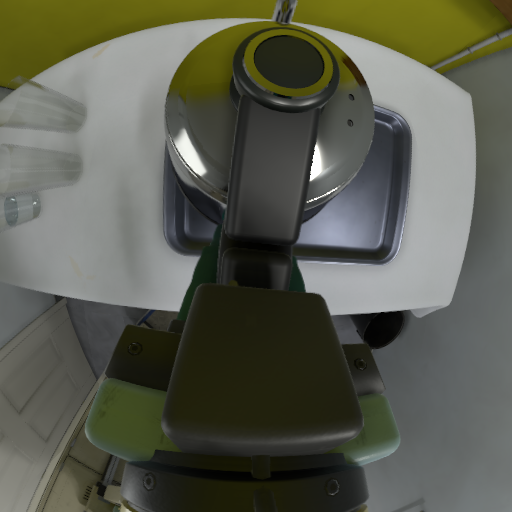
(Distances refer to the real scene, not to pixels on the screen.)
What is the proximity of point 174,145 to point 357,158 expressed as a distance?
73 mm

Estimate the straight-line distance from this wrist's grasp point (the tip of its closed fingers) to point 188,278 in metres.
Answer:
0.181

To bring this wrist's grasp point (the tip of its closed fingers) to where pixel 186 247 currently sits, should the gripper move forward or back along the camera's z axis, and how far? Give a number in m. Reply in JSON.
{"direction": "forward", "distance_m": 0.118}

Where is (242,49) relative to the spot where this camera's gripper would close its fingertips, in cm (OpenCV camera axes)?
(0.1, -4.2, -12.6)

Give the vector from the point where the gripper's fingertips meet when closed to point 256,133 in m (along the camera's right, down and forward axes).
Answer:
(0.005, -0.019, -0.114)

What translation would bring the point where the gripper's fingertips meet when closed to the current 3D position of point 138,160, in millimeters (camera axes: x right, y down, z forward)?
(-159, -119, 93)

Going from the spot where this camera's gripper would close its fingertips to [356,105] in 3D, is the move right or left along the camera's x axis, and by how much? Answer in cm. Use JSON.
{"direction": "right", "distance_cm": 4.5}

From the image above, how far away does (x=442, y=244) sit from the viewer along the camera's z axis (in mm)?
312

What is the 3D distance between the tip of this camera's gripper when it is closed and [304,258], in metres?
0.146

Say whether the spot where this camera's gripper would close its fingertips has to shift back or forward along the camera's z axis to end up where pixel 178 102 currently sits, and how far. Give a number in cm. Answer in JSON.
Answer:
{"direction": "back", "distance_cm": 10.1}

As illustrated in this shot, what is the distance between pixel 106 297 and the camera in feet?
1.046

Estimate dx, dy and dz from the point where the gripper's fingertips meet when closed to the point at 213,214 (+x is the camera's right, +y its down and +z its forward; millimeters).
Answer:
(-23, -13, -26)

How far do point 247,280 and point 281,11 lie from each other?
0.149m

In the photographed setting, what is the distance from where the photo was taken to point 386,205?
0.289 meters

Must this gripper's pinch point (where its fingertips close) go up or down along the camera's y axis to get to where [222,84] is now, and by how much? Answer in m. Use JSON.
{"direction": "up", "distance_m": 0.047}

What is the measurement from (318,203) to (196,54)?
0.274 feet

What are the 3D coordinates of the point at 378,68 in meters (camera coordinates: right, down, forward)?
(0.192, -0.294, 0.222)

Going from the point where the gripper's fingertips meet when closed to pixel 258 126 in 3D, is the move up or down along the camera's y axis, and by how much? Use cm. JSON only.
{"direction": "up", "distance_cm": 2.0}

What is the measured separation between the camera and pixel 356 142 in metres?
0.074

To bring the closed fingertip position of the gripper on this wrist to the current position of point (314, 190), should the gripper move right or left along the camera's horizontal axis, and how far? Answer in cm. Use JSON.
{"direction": "right", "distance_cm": 2.7}
